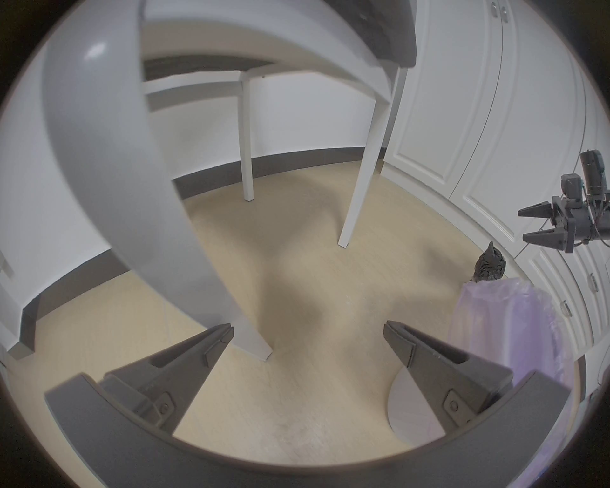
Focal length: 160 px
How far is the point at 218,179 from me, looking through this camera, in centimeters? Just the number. 59.1
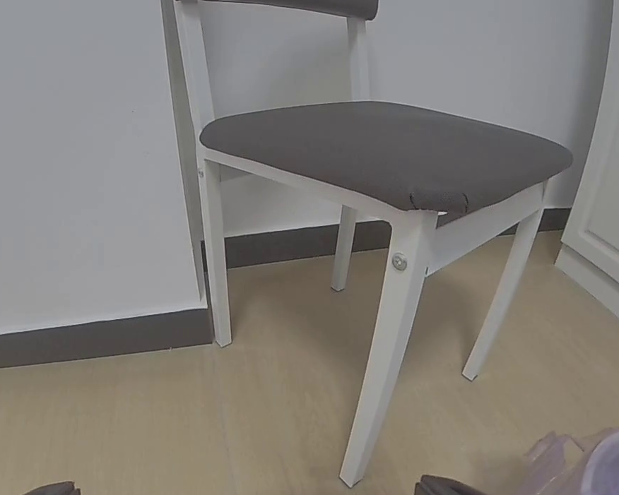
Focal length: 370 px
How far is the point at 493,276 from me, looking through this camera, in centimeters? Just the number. 100.8
